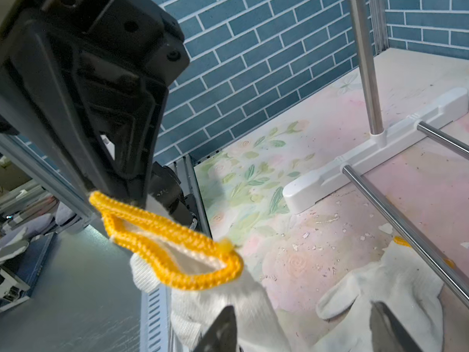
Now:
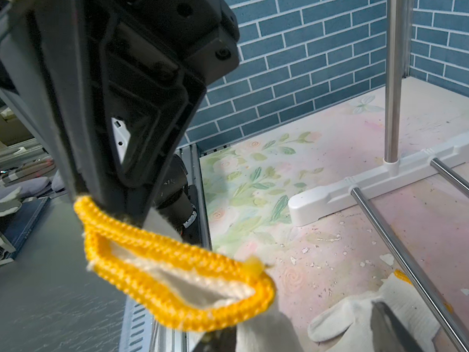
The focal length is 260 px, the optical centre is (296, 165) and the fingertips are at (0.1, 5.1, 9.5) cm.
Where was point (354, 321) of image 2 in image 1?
[360, 293]
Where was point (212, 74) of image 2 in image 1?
[169, 76]
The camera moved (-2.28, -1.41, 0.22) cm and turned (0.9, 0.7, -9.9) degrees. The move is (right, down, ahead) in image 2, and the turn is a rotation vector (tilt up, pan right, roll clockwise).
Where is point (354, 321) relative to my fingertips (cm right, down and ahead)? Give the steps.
Match in image 1: (360, 293)
Lens distortion: small, but non-square pixels can throw off triangulation
Estimated depth: about 31.4 cm
Right of the camera: about 7.0 cm
Down from the camera: about 17.5 cm
From the fingertips = (right, down, depth) - fingertips = (7.0, 17.5, 31.4) - (0.1, 5.1, 9.5) = (6.9, 12.4, 21.9) cm
If I closed now, would that point be between the fingertips? no
